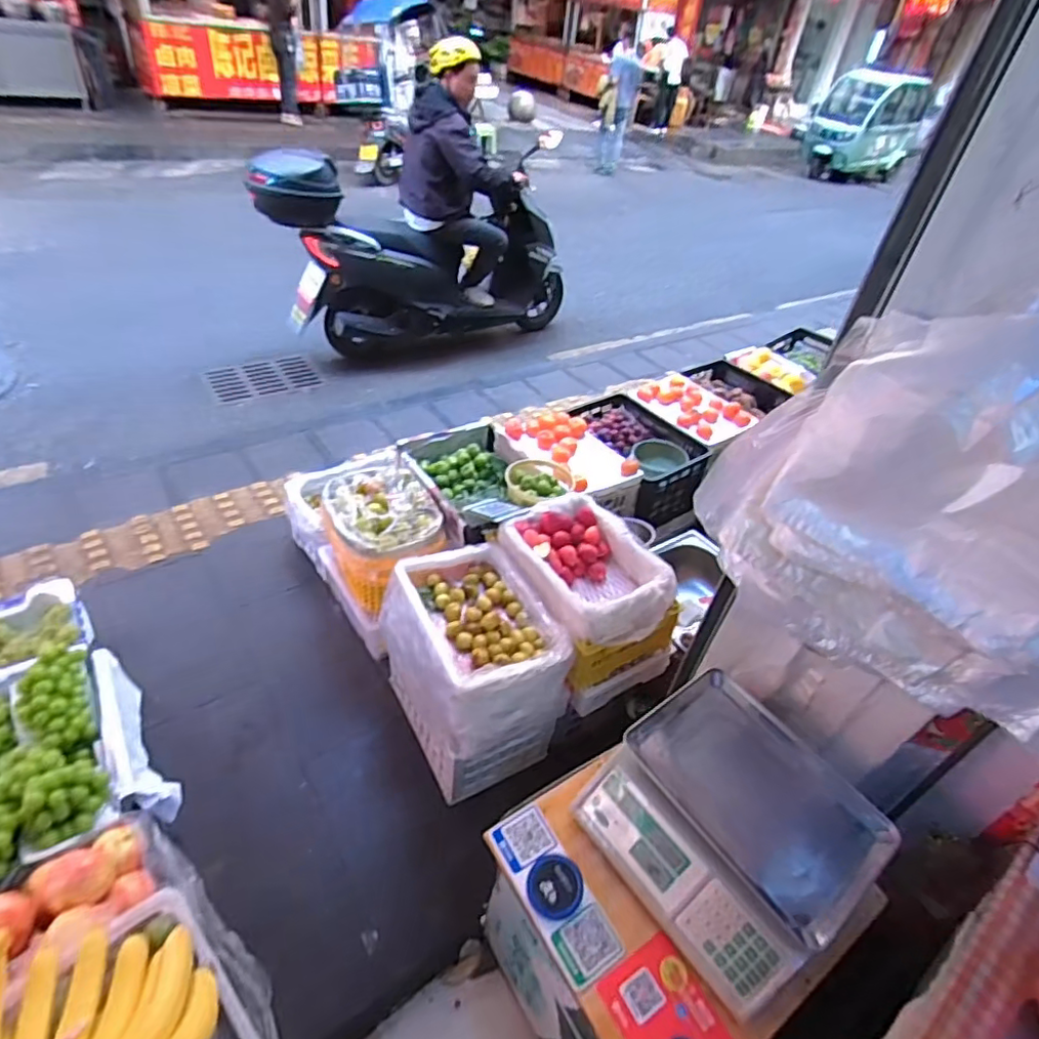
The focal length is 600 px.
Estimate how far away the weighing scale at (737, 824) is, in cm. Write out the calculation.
Edges: (630, 728), (835, 944)
Real span ~ 42.8 cm
Apparent span = sqrt((835 - 630)**2 + (944 - 728)**2) = 298 px
Depth = focal length * real span / apparent span = 600 * 42.8 / 298 = 86.2 cm
